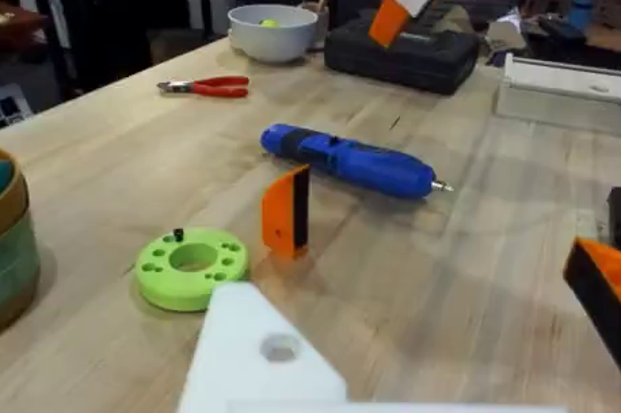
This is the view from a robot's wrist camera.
1. So how long's the blue screwdriver at <383, 169>?
(A) 37.1 cm (B) 22.1 cm
B
2. Determine the physical width of the blue screwdriver at <383, 169>.
(A) 4.2 cm (B) 6.1 cm
A
3. Which of the blue screwdriver at <383, 169> and the white bowl at <271, 45> is at the greater distance from the camera?
(A) the white bowl (B) the blue screwdriver
A
4. How wide must the gripper open to fit around the round green disc at <181, 268>?
(A) 8.4 cm (B) 13.0 cm (C) 5.4 cm
A
